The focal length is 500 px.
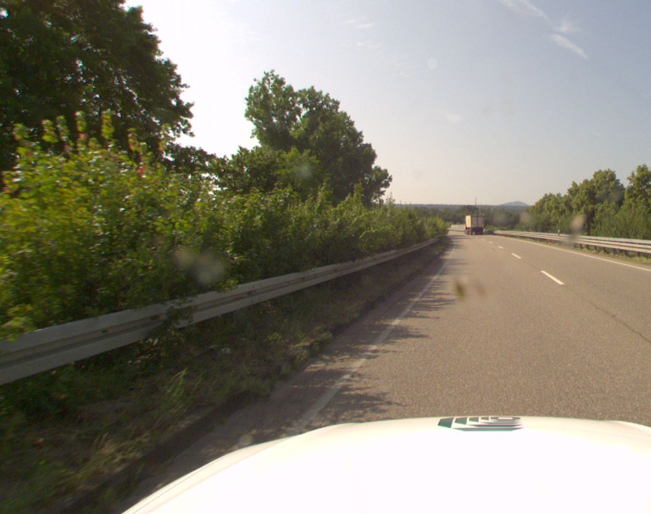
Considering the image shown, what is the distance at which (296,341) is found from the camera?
6.53m

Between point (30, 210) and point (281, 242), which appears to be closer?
point (30, 210)

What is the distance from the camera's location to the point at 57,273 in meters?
4.76

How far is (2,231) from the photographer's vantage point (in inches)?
147

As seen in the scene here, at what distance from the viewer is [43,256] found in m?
4.94

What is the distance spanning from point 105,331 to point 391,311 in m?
5.53

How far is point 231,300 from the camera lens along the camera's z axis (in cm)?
691

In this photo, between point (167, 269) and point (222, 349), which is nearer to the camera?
point (167, 269)

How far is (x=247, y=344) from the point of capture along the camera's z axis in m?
6.56

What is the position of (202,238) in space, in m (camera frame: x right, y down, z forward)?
(-1.07, -0.19, 5.34)

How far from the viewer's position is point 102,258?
5399 millimetres

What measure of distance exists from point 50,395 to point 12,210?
135 centimetres

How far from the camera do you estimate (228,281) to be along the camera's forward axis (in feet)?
21.9

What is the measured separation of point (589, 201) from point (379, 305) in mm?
56785

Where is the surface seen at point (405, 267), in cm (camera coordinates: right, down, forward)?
(283, 35, 1739)

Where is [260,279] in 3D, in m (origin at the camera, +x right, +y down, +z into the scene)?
(-0.78, 0.30, 7.60)

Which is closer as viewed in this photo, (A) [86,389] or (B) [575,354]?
(A) [86,389]

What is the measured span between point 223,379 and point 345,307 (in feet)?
14.1

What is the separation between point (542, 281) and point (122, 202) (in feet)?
35.5

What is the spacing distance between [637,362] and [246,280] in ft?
17.3

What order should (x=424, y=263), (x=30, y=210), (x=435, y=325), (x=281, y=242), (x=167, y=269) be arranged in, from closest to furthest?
(x=30, y=210) → (x=167, y=269) → (x=435, y=325) → (x=281, y=242) → (x=424, y=263)

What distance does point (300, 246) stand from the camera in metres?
9.02

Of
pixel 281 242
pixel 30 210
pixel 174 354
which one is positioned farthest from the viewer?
pixel 281 242
